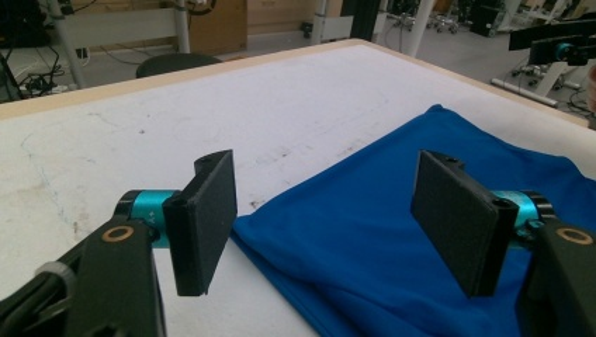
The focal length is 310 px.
**Can you tell me whether the point at <544, 83> or the point at <54, 51> is closer to the camera?**
The point at <54, 51>

**Let me know the depth of the point at <54, 254>. Report lengths in centimetres. Don't use digits.**
Twenty centimetres

**How far off is the point at <440, 117> from the point at <54, 254> (centimetres)? Don't use digits.**
Forty-three centimetres

**Give the 3D distance separating the point at <204, 142> and the point at <54, 51>. Report lengths in centimetres. Don't use digits.**
One hundred ninety-two centimetres

**What's the distance from my viewpoint to the point at <440, 117> (centimetres)? Don't use digits.**
Forty-one centimetres

**From where this photo was taken, how far away is the point at <387, 42> (centimetres)? Don't use digits.**
Two hundred fifty-five centimetres

